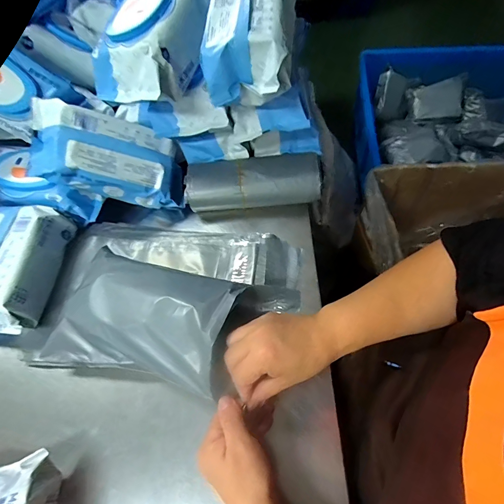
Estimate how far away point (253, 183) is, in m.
0.476
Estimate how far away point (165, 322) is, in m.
0.347
